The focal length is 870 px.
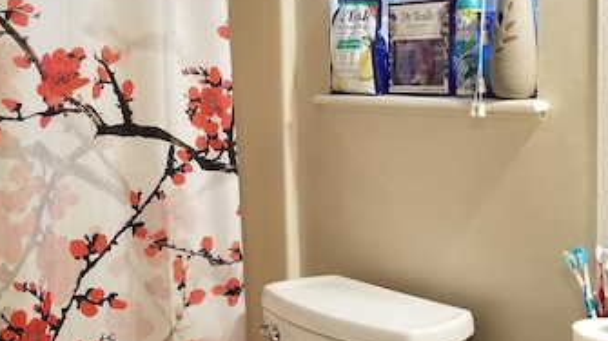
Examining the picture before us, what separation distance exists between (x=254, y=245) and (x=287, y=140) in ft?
0.94

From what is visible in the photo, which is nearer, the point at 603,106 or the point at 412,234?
the point at 603,106

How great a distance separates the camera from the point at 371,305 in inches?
64.3

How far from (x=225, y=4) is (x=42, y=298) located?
703 millimetres

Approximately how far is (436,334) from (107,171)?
68cm

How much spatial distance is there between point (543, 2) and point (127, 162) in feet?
2.71

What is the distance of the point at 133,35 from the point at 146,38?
1.0 inches

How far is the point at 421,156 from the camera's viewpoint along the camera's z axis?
1.71 metres

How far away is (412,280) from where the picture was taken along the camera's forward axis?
1.77 metres

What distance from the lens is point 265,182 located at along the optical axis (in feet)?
6.58

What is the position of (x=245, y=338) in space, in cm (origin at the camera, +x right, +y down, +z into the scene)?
(-13, 38, 200)

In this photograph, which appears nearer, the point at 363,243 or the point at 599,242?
the point at 599,242

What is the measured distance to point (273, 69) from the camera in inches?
76.4

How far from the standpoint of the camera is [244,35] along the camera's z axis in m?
2.01

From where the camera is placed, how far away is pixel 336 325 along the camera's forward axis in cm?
157

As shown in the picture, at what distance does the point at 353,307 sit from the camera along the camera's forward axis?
162cm

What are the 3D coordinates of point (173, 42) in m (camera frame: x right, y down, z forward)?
(-0.26, -0.26, 1.73)

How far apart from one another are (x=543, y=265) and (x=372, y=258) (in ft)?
1.33

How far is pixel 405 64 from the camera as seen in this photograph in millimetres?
1706

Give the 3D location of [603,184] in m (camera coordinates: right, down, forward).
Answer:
(0.48, 0.02, 1.43)

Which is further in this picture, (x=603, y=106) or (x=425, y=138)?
(x=425, y=138)
